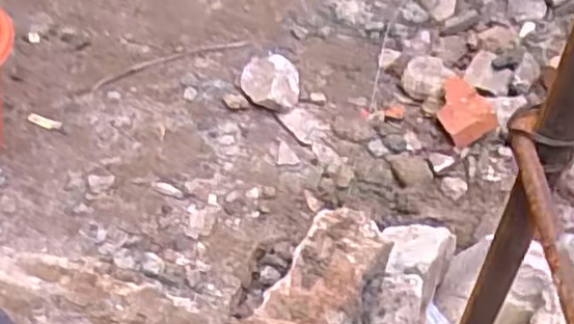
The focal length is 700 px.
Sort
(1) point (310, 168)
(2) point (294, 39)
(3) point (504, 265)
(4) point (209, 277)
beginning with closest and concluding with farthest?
(3) point (504, 265) → (4) point (209, 277) → (1) point (310, 168) → (2) point (294, 39)

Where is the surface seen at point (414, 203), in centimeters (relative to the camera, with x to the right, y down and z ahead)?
(18.9, 6.1, 104.3)

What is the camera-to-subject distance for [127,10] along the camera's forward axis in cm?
125.9

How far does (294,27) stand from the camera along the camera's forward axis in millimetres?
1265

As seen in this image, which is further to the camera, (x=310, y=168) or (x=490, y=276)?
(x=310, y=168)

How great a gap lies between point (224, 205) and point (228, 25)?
1.321 feet

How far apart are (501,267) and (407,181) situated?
856mm

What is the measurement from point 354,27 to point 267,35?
16.2 cm

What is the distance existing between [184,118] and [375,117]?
30.0cm

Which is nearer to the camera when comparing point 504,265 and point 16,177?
point 504,265

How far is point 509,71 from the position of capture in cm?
113.8

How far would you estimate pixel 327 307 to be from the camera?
830mm

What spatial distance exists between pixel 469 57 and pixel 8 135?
2.455 ft

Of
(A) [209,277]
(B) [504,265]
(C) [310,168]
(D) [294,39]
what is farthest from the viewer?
(D) [294,39]

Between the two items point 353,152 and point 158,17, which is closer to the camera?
point 353,152

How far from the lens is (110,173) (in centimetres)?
98.8

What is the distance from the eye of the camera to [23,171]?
0.984 metres

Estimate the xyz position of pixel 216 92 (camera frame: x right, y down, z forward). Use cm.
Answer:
(-11.3, -11.0, 112.6)

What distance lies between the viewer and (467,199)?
40.97 inches

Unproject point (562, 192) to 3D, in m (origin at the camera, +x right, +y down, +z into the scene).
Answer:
(0.399, 0.044, 1.022)

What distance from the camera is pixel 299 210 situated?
39.42 inches

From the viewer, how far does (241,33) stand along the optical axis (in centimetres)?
124.7

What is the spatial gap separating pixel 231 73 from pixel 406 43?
12.54 inches
